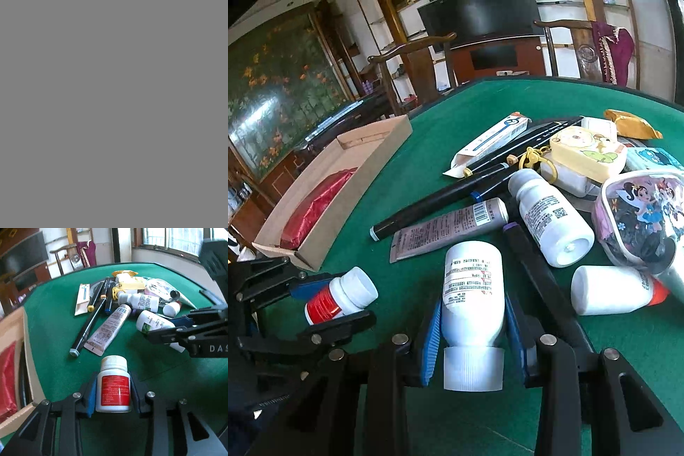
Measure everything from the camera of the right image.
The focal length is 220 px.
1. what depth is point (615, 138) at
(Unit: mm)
roughly 154 millimetres
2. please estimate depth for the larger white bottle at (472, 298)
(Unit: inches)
roughly 3.7 inches
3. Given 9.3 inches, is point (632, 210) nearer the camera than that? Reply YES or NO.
YES
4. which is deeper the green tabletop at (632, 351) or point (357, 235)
point (357, 235)
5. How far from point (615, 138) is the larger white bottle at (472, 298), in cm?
roughly 19.9 centimetres
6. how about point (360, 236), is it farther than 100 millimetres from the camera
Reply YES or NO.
YES
